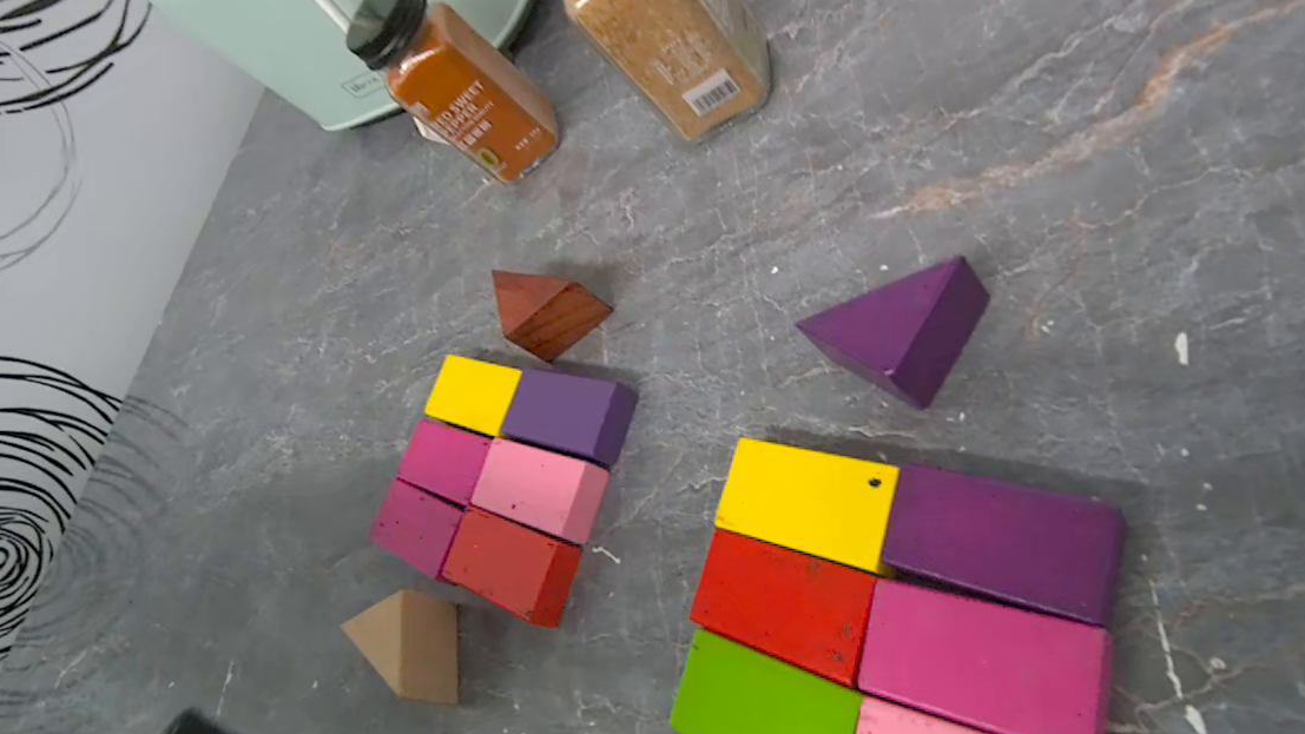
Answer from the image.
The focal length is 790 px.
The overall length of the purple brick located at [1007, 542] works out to six centimetres.
